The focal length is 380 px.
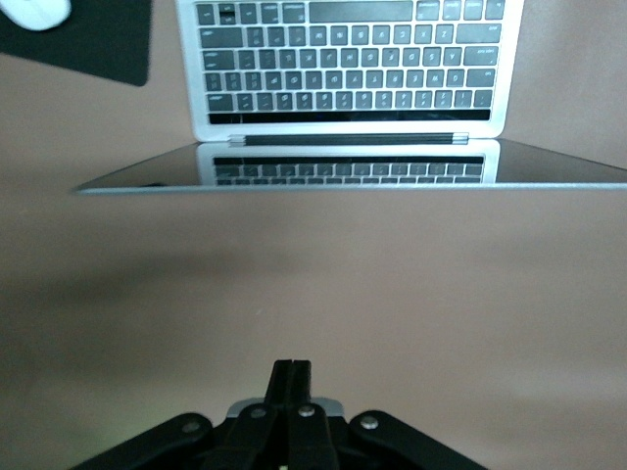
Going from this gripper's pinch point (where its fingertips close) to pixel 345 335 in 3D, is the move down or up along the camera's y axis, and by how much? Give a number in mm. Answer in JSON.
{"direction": "down", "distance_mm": 56}

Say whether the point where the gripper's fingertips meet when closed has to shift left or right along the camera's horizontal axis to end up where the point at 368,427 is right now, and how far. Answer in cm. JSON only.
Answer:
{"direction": "right", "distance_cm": 2.5}

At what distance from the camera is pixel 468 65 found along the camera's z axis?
1.127 feet

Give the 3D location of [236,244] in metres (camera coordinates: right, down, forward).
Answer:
(-0.089, 0.006, 0.422)

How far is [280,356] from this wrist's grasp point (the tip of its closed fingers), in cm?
32.9

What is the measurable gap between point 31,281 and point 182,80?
300mm

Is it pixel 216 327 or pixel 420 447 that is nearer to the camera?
pixel 420 447

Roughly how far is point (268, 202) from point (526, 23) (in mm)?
292

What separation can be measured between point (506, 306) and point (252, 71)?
383 millimetres

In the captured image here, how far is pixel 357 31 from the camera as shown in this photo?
334 mm

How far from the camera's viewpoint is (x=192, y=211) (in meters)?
0.41

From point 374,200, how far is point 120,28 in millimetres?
289

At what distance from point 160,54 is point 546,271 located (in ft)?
1.53

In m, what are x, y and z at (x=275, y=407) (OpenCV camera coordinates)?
(-0.013, 0.055, 0.122)

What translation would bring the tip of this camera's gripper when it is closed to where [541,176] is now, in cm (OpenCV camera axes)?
(15.0, -10.1, 7.0)

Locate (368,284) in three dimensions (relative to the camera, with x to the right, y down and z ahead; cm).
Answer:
(6.0, 5.2, 43.9)

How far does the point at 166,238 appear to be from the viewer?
42.0 cm

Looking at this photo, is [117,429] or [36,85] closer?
[36,85]

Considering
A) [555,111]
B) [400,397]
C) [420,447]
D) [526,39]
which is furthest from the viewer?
[400,397]

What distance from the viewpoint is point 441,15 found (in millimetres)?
330

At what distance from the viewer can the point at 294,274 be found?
436 millimetres

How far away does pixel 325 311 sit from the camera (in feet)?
1.49

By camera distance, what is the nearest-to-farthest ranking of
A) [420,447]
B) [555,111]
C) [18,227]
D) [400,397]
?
[420,447] < [555,111] < [18,227] < [400,397]

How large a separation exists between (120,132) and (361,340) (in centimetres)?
35.3

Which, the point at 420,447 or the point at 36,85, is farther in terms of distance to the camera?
the point at 36,85

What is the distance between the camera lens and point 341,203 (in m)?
0.40

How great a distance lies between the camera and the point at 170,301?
45.0 centimetres
